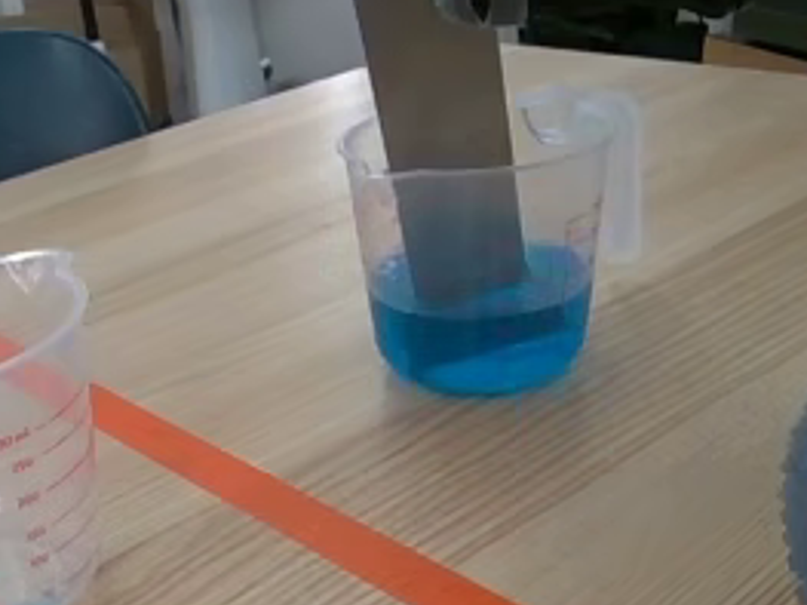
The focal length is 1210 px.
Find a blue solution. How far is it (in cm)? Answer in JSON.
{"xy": [510, 339], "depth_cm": 41.1}
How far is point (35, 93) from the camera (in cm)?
79.0
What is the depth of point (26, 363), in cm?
29.1
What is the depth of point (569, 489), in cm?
37.1
